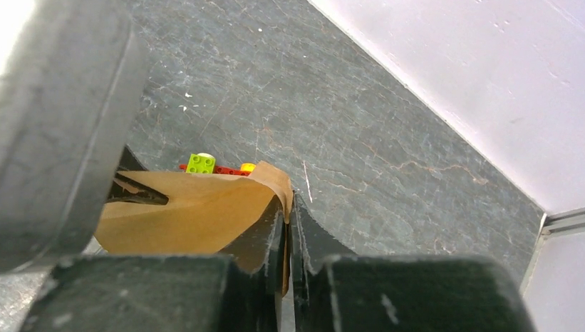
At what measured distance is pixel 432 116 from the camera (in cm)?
61.0

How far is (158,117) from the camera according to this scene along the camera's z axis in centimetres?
45.4

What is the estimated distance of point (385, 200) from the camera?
502mm

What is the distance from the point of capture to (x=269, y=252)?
8.0cm

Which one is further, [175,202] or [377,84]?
[377,84]

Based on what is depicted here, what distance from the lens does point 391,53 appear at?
628 millimetres

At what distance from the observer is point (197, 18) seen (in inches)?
21.65

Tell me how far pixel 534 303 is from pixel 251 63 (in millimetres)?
621

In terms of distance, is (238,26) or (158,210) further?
(238,26)

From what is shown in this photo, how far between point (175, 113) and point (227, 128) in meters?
0.08

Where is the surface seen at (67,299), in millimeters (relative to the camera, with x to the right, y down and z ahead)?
(-23, 14, 31)

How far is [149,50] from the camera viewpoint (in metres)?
0.50

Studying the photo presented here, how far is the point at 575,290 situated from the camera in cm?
47.6

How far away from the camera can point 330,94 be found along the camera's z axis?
0.56 m

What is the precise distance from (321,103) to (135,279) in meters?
0.53

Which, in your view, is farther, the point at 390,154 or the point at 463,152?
the point at 463,152

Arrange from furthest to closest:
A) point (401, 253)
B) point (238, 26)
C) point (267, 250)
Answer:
1. point (238, 26)
2. point (401, 253)
3. point (267, 250)

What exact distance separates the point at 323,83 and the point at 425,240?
32.1cm

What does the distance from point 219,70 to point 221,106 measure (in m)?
0.07

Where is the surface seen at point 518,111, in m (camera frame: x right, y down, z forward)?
(0.394, -0.096, 0.534)

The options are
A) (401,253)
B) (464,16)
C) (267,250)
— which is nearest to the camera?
(267,250)

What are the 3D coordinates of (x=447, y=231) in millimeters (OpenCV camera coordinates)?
(257, 109, 510)

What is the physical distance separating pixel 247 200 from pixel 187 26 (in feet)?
1.54
